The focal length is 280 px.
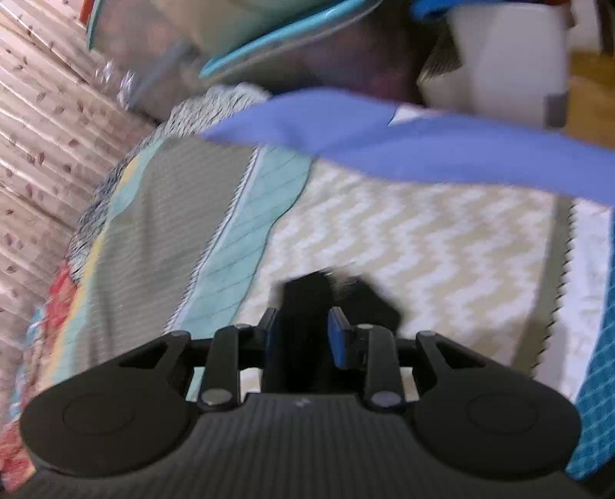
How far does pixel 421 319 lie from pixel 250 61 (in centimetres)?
40.1

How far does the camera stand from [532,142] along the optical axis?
19.0 centimetres

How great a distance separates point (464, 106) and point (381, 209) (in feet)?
0.675

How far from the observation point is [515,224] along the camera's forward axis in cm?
17.4

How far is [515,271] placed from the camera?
0.527 ft

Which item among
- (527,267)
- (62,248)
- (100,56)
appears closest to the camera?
(527,267)

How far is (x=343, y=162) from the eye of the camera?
316 millimetres

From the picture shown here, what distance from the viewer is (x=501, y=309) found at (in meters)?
0.156

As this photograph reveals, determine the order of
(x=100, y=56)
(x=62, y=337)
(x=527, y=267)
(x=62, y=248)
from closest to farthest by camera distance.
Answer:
(x=527, y=267) < (x=62, y=337) < (x=100, y=56) < (x=62, y=248)

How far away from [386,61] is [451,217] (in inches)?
9.69

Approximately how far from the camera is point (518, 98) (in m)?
0.225

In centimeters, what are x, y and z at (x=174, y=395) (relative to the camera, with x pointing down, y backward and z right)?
(3.3, -5.3, -2.8)

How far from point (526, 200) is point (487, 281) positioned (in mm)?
78

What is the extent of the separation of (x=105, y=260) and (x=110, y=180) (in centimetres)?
32.7

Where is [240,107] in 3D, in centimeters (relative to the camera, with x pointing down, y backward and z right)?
(-21.3, -40.3, -9.4)

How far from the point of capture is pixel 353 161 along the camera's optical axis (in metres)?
0.307

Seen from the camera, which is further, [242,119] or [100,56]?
[100,56]

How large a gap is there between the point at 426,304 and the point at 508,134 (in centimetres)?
18.3

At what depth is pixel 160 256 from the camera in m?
0.400

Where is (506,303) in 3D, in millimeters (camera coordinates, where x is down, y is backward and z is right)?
(39, -156, 137)

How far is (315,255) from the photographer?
0.917 feet

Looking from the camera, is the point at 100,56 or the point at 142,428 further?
the point at 100,56
